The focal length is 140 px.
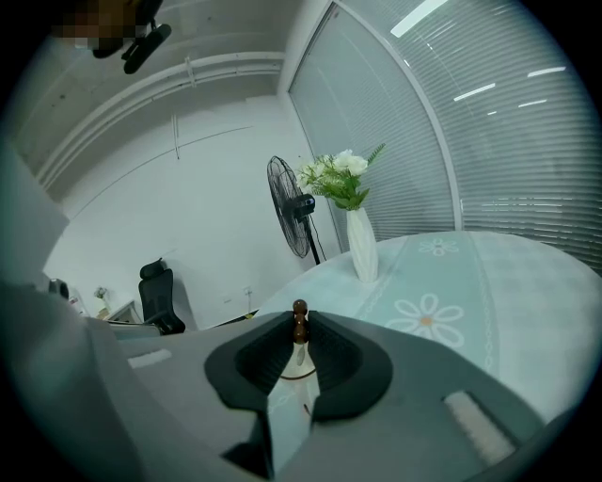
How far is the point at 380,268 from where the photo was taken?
43.3 centimetres

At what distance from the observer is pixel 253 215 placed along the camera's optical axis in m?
1.474

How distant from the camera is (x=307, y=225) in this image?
3.675 ft

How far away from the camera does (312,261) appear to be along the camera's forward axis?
68.42 inches

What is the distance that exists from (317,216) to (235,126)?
1435 millimetres

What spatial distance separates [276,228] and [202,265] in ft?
2.947

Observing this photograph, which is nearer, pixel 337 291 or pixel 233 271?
pixel 337 291

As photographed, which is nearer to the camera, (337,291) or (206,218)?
(337,291)

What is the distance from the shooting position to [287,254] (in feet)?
5.352

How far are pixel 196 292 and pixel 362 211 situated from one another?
1770 millimetres

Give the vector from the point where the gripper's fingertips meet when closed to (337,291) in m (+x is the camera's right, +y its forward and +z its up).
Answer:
(0.112, 0.290, -0.095)

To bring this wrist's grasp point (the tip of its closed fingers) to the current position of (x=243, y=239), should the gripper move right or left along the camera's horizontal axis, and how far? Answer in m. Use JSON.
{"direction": "left", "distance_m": 0.615}

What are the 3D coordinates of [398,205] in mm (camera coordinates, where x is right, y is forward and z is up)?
(583, 748, 211)

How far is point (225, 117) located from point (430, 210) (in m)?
2.152

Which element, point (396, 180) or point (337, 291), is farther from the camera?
point (396, 180)

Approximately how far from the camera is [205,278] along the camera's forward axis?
53.34 inches

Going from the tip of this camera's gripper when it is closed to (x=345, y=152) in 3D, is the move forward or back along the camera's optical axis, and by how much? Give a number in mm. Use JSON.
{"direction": "forward", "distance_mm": 155}

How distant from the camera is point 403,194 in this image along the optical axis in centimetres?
69.2

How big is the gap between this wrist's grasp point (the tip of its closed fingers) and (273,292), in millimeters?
1652

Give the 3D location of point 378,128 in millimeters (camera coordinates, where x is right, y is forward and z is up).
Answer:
(449, 641, 653)

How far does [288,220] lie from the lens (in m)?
1.214

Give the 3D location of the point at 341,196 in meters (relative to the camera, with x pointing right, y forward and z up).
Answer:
(0.098, 0.329, 0.108)

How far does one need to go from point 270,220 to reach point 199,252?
83.9 centimetres

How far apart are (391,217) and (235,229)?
141.3 cm

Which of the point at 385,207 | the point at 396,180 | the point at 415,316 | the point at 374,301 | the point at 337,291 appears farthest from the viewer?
the point at 385,207

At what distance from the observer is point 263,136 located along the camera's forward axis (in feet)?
4.650

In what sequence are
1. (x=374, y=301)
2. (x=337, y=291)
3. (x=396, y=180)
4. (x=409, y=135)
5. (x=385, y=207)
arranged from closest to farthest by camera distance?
(x=374, y=301)
(x=337, y=291)
(x=409, y=135)
(x=396, y=180)
(x=385, y=207)
